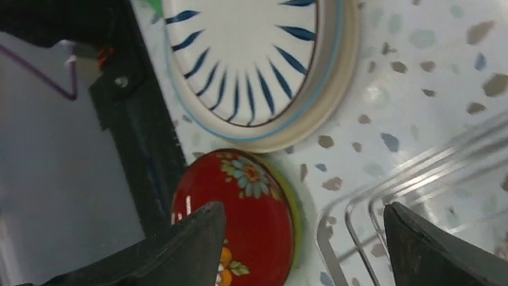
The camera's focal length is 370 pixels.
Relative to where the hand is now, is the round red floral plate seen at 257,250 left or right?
Left
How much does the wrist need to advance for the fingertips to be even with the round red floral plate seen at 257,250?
Approximately 8.9cm
